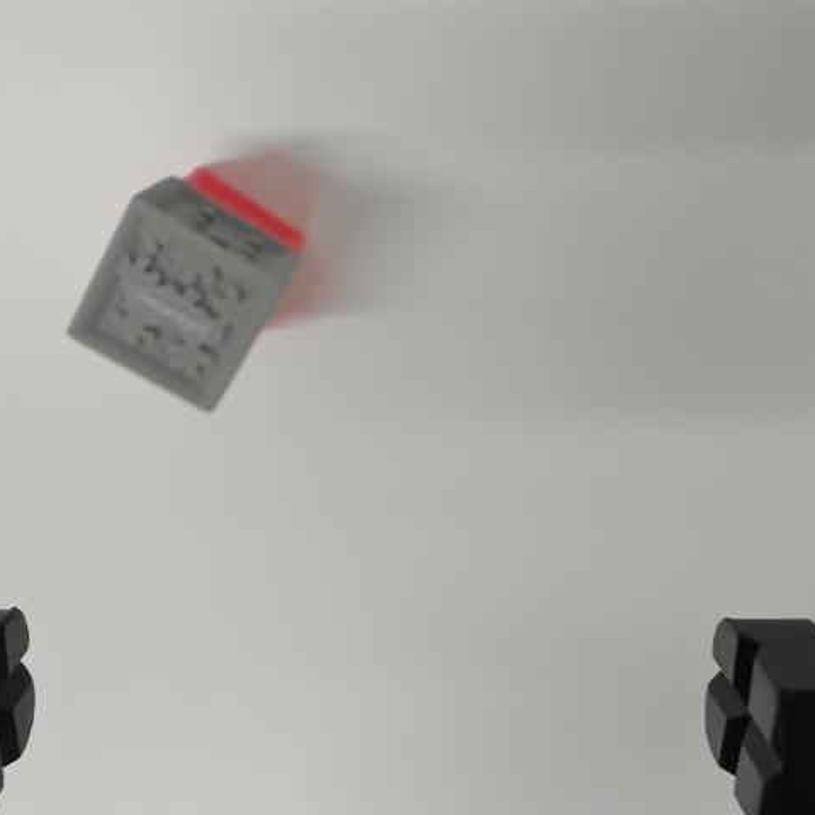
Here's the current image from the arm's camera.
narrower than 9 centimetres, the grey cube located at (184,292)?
Yes
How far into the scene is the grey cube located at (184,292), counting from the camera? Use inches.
11 inches
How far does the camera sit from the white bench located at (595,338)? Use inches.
16 inches
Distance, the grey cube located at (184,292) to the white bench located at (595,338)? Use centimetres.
20 centimetres
